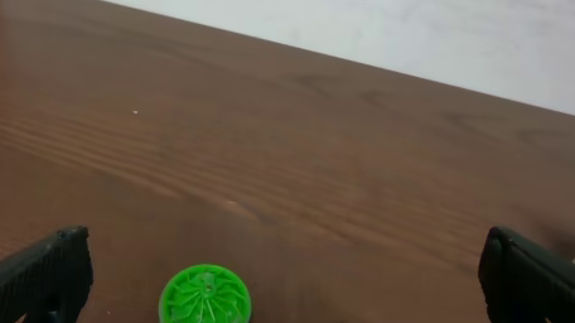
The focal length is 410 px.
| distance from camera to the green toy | 226 mm |
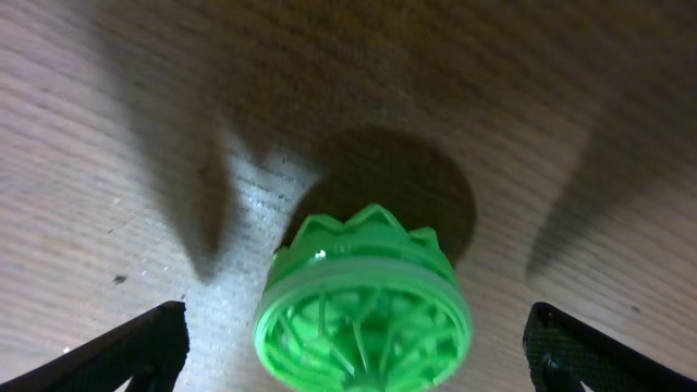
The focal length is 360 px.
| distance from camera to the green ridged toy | 77 mm |
